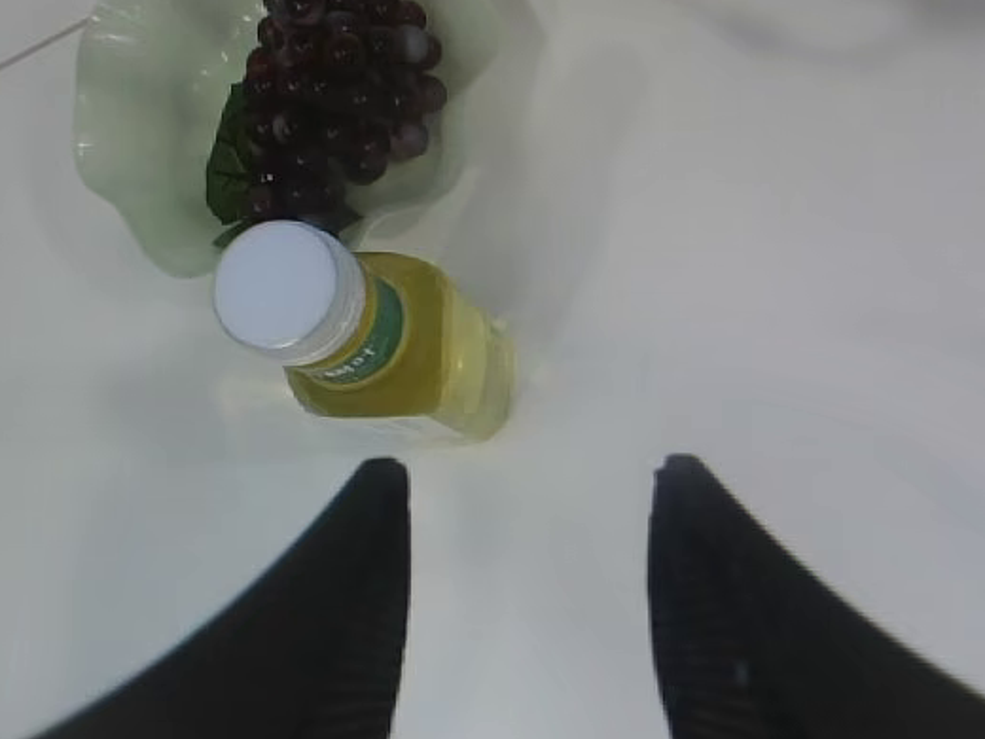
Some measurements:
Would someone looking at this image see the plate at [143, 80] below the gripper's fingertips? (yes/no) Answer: no
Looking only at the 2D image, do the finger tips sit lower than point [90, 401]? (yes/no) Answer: yes
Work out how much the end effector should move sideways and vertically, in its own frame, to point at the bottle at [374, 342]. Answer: left: 4.6 centimetres and down: 5.3 centimetres
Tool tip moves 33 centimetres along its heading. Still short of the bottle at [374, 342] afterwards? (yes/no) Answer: no
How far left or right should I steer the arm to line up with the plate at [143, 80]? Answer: left: 19.9 centimetres
